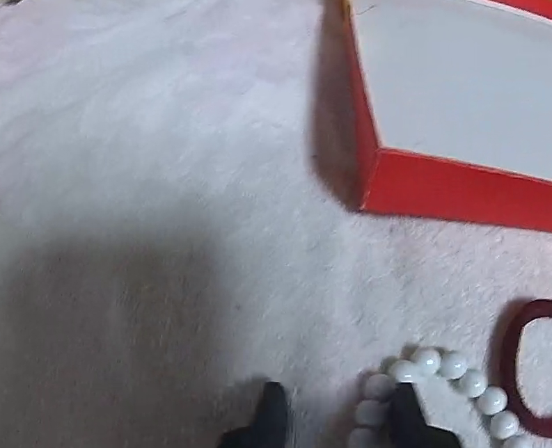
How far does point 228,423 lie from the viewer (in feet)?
0.385

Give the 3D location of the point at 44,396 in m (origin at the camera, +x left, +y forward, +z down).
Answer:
(0.080, 0.119, 0.053)

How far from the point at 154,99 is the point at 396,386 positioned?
0.175 meters

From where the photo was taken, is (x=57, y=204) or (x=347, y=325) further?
(x=57, y=204)

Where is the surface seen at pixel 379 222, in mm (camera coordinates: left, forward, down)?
(-40, 164, -1)

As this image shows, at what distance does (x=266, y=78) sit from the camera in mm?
221

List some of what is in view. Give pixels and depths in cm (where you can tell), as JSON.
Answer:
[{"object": "dark red bangle", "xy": [550, 364]}, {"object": "white bead bracelet", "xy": [473, 385]}, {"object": "open red box", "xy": [473, 202], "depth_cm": 15.2}]

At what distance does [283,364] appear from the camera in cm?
12.9

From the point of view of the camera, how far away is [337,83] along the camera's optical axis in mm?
222

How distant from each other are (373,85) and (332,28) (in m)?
0.079

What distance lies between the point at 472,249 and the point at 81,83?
22.2 centimetres

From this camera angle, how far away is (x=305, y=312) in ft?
0.460

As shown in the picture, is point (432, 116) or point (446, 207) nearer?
point (446, 207)

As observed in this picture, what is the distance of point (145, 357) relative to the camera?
129 millimetres

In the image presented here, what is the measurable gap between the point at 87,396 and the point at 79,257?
0.178 feet

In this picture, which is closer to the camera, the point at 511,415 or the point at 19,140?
the point at 511,415

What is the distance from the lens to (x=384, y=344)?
0.438ft

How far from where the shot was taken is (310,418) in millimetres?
119
